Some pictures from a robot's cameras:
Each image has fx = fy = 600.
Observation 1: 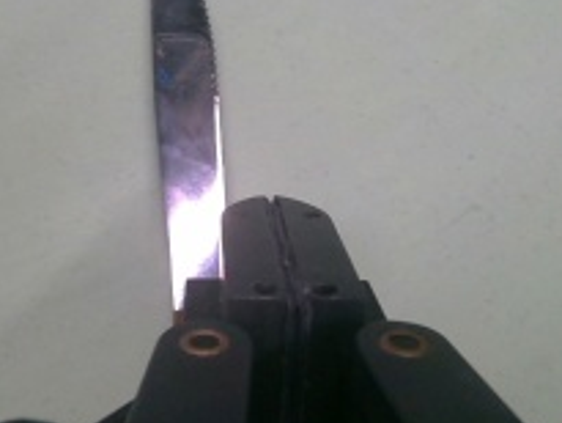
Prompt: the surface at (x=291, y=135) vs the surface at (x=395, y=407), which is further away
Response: the surface at (x=291, y=135)

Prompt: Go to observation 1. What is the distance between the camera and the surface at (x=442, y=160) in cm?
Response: roughly 15.1 centimeters

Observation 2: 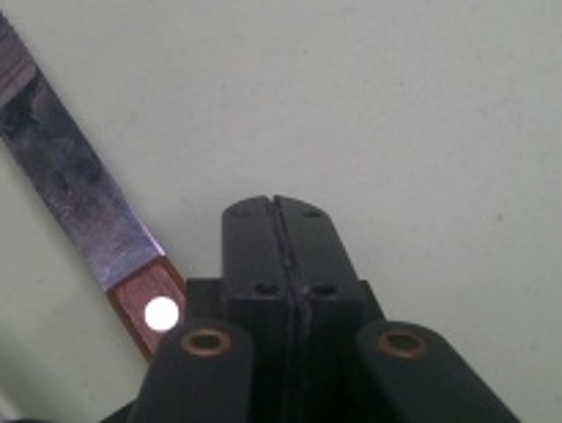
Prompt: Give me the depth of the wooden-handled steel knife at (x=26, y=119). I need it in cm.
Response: roughly 12.2 centimeters

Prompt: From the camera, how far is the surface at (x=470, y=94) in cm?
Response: roughly 13.7 centimeters

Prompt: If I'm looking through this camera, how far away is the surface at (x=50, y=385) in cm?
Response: roughly 10.4 centimeters

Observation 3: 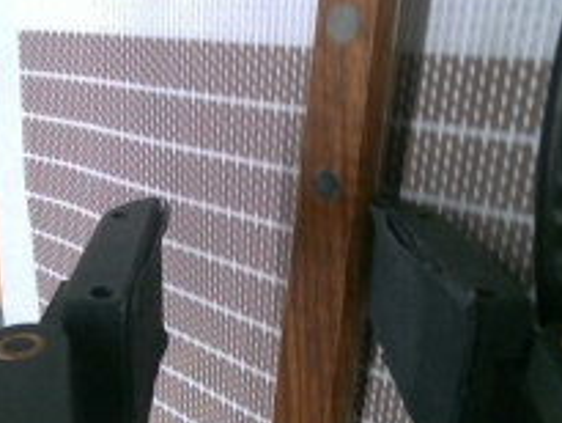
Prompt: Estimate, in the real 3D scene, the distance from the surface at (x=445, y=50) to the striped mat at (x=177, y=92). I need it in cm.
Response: roughly 6.4 centimeters

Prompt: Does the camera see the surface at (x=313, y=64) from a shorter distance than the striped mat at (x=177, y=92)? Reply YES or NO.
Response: YES

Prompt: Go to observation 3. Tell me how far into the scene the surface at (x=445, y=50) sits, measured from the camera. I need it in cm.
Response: roughly 10.1 centimeters

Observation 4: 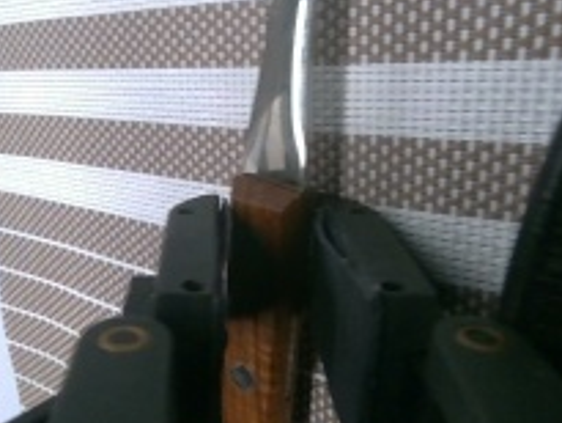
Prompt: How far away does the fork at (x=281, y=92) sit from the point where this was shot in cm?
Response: roughly 8.9 centimeters

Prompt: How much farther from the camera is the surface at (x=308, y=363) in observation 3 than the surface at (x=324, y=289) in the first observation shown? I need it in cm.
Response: 3.6 centimeters

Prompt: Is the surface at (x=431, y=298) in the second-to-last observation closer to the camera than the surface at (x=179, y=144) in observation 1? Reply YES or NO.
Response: YES

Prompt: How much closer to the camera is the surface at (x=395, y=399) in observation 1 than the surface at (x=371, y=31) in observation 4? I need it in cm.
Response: 3.0 centimeters

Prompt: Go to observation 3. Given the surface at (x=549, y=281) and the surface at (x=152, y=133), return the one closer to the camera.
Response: the surface at (x=549, y=281)

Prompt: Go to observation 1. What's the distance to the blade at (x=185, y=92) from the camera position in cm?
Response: roughly 14.4 centimeters

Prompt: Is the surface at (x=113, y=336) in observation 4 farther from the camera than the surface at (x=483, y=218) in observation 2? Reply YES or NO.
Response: NO

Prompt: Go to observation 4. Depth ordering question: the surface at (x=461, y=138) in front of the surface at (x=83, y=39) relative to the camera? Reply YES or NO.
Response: YES

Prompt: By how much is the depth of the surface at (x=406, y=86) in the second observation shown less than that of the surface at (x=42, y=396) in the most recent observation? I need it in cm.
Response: 4.9 centimeters

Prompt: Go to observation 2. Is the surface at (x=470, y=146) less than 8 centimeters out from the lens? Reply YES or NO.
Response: NO

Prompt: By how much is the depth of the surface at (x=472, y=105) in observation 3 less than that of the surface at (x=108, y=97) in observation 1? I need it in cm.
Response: 4.0 centimeters

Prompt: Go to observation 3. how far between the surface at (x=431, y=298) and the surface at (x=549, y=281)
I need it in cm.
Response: roughly 1.4 centimeters

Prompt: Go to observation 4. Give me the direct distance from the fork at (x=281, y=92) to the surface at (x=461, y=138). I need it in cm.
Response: roughly 2.7 centimeters

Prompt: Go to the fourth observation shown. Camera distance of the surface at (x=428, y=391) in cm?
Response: roughly 7.1 centimeters

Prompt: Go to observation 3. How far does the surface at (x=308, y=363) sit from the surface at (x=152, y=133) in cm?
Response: roughly 6.9 centimeters

